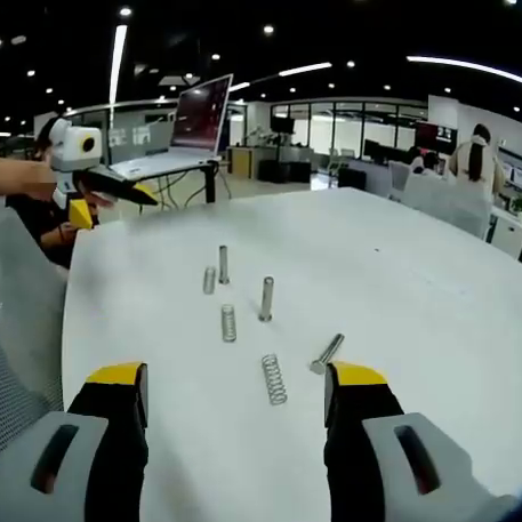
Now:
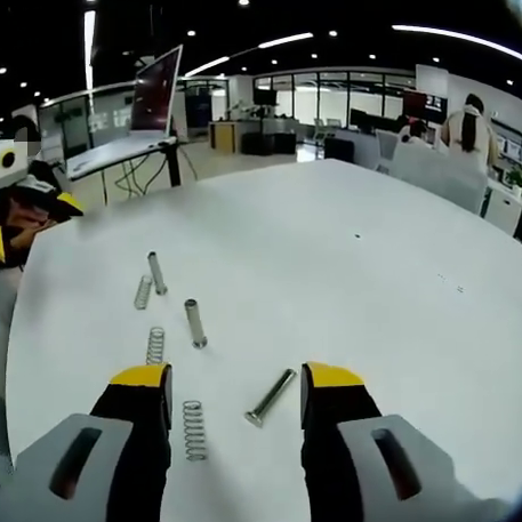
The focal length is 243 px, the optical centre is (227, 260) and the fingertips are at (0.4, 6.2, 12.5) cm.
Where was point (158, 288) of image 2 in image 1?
[221, 278]
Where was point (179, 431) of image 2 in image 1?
[260, 381]
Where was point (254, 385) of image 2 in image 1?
[311, 347]
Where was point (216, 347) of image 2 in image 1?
[278, 321]
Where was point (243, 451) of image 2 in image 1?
[307, 397]
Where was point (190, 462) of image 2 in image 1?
[270, 406]
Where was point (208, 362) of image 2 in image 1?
[273, 332]
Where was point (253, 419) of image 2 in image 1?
[316, 369]
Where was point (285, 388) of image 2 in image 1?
[339, 346]
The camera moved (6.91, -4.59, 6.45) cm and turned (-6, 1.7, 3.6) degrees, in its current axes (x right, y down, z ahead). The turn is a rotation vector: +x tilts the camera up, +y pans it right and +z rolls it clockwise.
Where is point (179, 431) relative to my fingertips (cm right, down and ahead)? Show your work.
Match in image 1: (260, 381)
Lens distortion: too large to triangulate
Depth by eye ≈ 15.9 cm
Right of the camera ≈ -3.9 cm
Down from the camera ≈ 13.9 cm
From the fingertips = (right, down, depth) − fingertips = (-3.9, 13.9, 15.9) − (0.4, 6.2, 12.5) = (-4.3, 7.7, 3.4) cm
Is that point where the fingertips would close? no
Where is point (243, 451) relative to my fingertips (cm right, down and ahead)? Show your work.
Match in image 1: (307, 397)
Lens distortion: too large to triangulate
Depth by eye ≈ 14.3 cm
Right of the camera ≈ 1.2 cm
Down from the camera ≈ 14.7 cm
From the fingertips = (right, down, depth) − fingertips = (1.2, 14.7, 14.3) − (0.4, 6.2, 12.5) = (0.8, 8.5, 1.8) cm
Is that point where the fingertips would close? no
